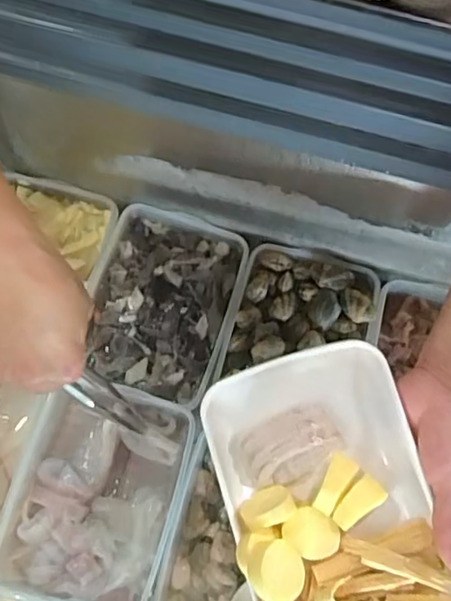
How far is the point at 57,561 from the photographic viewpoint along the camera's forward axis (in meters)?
0.495

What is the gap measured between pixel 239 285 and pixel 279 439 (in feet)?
0.619

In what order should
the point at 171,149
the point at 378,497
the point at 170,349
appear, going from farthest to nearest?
the point at 171,149, the point at 170,349, the point at 378,497

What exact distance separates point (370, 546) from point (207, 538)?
181 mm

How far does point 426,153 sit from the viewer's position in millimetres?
417

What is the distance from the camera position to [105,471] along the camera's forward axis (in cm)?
52.8

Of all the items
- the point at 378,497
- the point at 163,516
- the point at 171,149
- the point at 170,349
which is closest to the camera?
the point at 378,497

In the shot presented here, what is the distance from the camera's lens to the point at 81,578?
18.78 inches

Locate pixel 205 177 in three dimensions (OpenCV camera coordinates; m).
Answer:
(-0.016, -0.102, 0.510)

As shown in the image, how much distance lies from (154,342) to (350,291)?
185 millimetres

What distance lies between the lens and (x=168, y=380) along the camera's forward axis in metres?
0.538

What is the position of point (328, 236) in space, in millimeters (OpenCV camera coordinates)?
(92, -57, 541)

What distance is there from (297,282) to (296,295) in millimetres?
13

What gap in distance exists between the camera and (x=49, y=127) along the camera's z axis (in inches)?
25.91

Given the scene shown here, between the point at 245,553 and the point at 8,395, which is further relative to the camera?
the point at 8,395

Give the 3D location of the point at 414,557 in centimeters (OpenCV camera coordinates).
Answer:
(12.2, 16.5, 37.3)

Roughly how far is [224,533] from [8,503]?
181 millimetres

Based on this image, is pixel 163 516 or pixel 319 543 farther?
pixel 163 516

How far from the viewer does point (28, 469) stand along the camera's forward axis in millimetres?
497

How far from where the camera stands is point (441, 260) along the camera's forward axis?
0.519m

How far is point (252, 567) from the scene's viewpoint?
368mm

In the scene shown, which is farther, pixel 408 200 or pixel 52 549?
pixel 408 200

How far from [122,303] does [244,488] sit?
0.233 m
